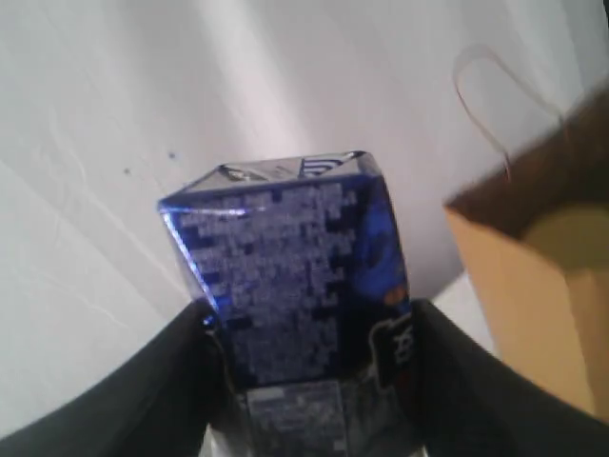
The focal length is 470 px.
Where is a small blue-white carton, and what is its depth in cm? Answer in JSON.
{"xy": [284, 248], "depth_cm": 8.5}
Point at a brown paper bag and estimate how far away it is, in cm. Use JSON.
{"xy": [533, 276], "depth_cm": 33.4}
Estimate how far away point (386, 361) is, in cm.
9.5
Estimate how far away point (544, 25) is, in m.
0.635
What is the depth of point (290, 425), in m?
0.094
